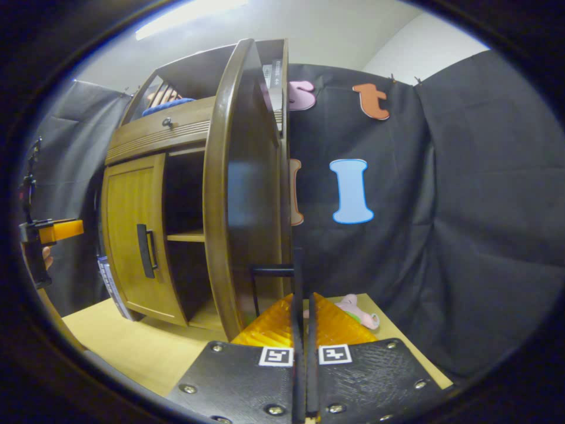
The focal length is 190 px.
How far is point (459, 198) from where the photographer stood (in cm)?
55.3

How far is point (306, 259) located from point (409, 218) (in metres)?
0.526

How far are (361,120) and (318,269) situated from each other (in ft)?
2.646

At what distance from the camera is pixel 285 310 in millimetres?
108

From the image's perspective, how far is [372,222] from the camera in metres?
0.732

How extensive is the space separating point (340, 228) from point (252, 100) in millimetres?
677

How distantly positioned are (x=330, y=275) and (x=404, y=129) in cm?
89.9

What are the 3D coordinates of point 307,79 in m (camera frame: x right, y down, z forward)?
(0.108, -0.803, 0.762)

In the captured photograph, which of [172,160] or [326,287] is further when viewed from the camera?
[326,287]

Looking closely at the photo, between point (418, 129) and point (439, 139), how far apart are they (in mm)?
131

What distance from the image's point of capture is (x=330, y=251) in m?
0.743

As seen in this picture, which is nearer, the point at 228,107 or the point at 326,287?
the point at 228,107

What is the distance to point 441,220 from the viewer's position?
656 mm

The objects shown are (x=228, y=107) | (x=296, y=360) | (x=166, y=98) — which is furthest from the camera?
(x=166, y=98)

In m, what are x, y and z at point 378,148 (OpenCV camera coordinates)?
(0.431, -0.334, 0.736)

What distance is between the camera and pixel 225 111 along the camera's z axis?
0.357 feet

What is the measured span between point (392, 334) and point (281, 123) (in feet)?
2.298

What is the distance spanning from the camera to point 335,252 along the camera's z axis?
74.1 centimetres

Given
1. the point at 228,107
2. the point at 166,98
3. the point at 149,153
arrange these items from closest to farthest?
the point at 228,107 < the point at 149,153 < the point at 166,98

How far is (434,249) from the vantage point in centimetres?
68.2

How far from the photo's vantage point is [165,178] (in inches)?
14.96

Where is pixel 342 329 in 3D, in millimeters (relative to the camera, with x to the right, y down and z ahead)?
(30, 71, 79)

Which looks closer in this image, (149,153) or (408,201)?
(149,153)
